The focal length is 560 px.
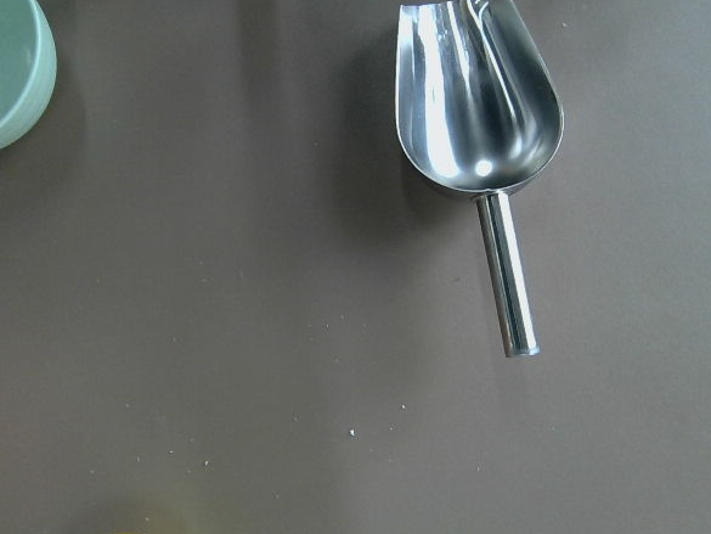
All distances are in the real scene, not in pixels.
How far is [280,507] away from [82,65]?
33.0 cm

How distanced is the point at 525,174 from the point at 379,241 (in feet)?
0.331

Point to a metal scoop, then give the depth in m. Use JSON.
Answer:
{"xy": [477, 94], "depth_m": 0.357}

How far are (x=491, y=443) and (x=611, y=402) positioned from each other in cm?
8.0

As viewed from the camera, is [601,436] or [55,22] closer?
[601,436]

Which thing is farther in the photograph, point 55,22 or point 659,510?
point 55,22

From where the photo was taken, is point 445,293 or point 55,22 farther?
point 55,22

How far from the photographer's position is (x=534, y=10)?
0.380 meters

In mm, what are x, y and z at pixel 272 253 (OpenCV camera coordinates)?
(-55, -9, 375)

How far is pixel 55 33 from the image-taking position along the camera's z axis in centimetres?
39.5

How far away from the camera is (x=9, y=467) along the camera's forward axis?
1.219 feet

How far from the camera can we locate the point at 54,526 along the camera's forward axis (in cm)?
36.7

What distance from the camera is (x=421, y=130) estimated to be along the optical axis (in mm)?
346

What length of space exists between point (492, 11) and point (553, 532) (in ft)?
1.089

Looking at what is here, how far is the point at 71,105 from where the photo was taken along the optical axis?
39.0 centimetres

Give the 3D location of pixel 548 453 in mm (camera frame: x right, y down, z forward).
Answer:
(123, 118, 356)

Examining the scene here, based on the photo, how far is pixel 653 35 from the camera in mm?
374

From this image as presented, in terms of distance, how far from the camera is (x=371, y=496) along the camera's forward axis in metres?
0.359
